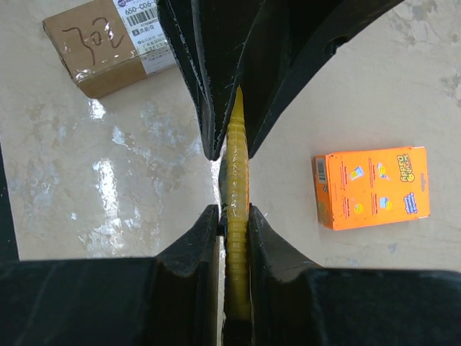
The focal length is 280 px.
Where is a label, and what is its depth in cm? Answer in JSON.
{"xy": [138, 14], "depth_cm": 30.5}
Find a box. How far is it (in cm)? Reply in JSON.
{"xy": [372, 187], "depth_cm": 38.7}
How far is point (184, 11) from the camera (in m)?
0.111
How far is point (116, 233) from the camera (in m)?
0.374
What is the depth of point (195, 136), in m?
0.389
